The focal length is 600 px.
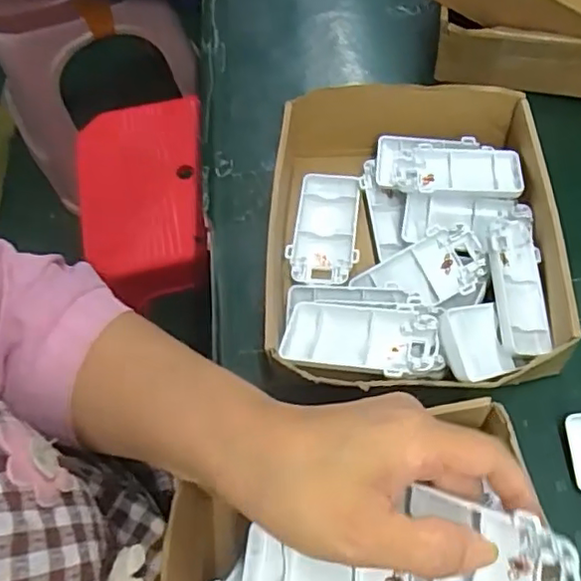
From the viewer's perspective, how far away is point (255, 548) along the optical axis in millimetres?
318

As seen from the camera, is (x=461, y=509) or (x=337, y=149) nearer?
(x=461, y=509)

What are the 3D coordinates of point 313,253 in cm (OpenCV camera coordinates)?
(2.1, -3.1, 45.6)

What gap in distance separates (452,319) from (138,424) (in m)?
0.18

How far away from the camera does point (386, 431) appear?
0.875ft

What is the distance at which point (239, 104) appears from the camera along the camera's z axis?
541mm

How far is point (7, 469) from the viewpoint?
272 millimetres

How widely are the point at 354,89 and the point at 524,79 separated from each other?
6.80 inches

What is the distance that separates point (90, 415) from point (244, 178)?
0.23 metres

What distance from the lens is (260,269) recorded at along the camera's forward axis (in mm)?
457

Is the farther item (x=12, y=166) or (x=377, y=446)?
(x=12, y=166)

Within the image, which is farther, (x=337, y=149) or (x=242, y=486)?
(x=337, y=149)

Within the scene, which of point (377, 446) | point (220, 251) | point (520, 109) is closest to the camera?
point (377, 446)

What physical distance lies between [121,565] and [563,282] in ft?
0.92

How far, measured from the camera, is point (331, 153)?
496 mm

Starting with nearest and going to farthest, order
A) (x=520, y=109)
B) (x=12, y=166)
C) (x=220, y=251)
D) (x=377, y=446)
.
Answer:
1. (x=377, y=446)
2. (x=520, y=109)
3. (x=220, y=251)
4. (x=12, y=166)

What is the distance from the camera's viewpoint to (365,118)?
465 mm

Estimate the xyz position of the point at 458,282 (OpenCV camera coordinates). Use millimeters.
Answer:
(119, -8, 413)

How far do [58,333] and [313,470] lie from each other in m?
0.17

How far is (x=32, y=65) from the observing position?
111.5 cm

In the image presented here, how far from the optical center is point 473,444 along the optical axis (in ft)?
0.88

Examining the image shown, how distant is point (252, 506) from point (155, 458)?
0.226 ft

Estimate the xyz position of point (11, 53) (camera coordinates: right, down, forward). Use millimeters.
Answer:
(-470, -418, 1082)
